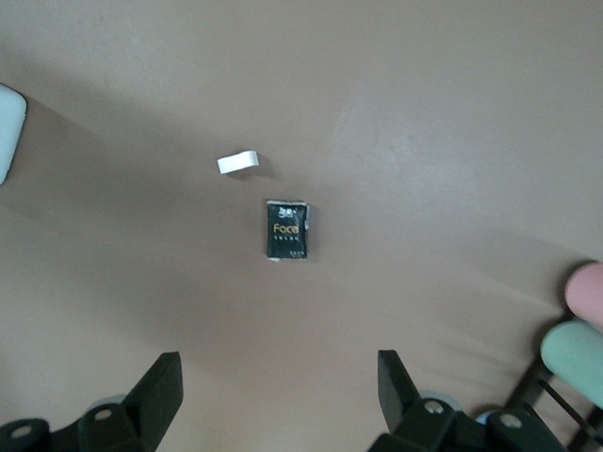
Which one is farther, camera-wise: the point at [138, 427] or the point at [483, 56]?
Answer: point at [483, 56]
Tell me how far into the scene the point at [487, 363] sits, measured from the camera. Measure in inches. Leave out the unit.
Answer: 20
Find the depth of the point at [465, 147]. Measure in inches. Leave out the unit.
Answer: 18
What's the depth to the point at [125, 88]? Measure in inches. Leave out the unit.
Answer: 19
